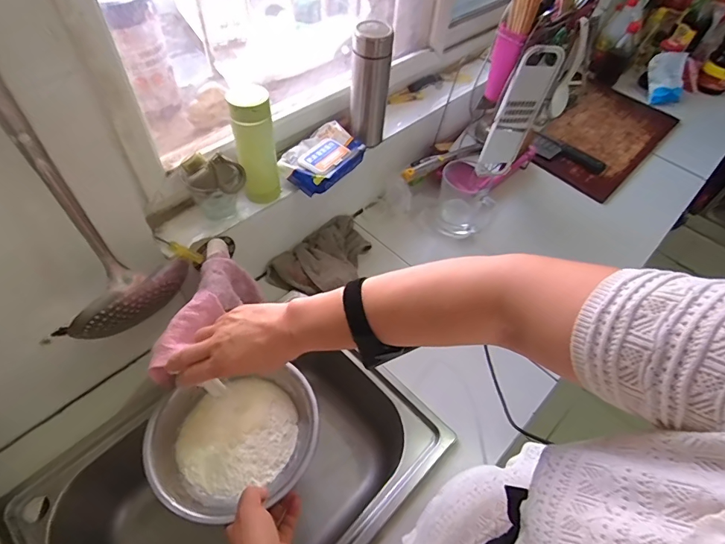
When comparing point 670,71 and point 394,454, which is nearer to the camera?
point 394,454

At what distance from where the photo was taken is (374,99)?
0.799 metres

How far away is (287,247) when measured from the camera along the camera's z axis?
0.922 meters

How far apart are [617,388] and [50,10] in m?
0.620

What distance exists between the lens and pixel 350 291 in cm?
39.0

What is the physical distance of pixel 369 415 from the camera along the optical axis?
0.859 m

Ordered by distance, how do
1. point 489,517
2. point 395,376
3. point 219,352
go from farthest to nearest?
1. point 395,376
2. point 219,352
3. point 489,517

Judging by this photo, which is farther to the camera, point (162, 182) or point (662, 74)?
point (662, 74)

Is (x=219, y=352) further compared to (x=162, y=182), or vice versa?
(x=162, y=182)

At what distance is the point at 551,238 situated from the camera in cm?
112.7

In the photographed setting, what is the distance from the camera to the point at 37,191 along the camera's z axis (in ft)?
1.446

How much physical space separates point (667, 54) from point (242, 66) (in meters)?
1.542

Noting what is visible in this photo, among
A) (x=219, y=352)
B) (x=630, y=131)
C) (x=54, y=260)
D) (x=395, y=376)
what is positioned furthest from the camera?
(x=630, y=131)

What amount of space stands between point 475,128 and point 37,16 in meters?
0.923

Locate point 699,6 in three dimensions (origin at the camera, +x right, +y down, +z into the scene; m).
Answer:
(1.325, -1.046, 1.655)

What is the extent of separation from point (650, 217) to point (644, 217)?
0.017 metres

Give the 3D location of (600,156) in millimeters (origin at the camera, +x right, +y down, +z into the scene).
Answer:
(703, -342, 1241)

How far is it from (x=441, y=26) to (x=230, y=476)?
1013mm

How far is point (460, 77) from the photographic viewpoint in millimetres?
1048

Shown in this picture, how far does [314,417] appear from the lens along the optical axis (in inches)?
21.21

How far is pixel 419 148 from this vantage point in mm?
1062

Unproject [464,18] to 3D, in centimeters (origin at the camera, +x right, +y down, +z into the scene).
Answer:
(25.3, -63.0, 104.4)

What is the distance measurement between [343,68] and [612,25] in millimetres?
1372
